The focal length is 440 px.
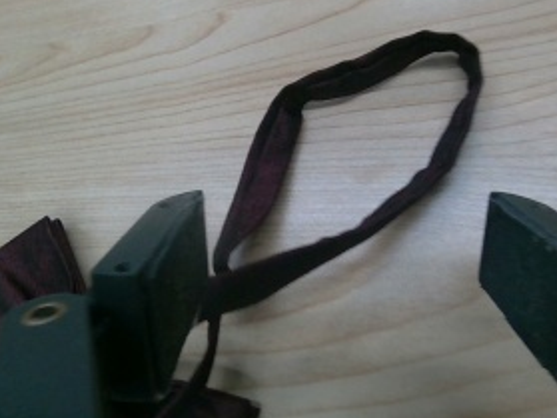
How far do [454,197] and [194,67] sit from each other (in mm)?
113

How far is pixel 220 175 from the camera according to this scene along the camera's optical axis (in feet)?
0.535

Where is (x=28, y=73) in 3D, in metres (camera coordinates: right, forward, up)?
(-0.114, 0.206, 0.063)

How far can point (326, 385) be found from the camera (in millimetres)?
135

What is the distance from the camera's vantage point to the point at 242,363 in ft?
0.476

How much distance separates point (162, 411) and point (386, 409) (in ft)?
0.228

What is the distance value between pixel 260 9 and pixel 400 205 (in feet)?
0.326

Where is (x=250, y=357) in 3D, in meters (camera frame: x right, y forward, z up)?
(-0.009, 0.145, -0.048)

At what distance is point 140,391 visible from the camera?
0.074 meters

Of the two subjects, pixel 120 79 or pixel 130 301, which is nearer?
pixel 130 301

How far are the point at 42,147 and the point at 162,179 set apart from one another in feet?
0.204

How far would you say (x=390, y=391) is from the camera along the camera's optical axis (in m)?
0.129

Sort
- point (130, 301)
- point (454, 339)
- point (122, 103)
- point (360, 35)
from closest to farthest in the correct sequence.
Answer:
point (130, 301), point (454, 339), point (360, 35), point (122, 103)

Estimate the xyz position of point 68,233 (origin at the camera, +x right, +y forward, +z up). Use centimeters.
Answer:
(-8.3, 17.9, -0.9)

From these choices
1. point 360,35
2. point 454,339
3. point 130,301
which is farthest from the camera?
point 360,35

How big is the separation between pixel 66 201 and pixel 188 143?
5.7 cm

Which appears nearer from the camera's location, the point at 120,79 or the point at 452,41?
the point at 452,41

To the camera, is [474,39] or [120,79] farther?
[120,79]

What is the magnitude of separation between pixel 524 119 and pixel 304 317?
9.5 centimetres

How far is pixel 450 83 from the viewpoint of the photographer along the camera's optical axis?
14.3 cm

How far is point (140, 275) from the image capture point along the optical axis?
0.070m

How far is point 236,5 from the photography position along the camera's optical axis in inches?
7.02

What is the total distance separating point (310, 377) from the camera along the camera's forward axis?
0.137 metres
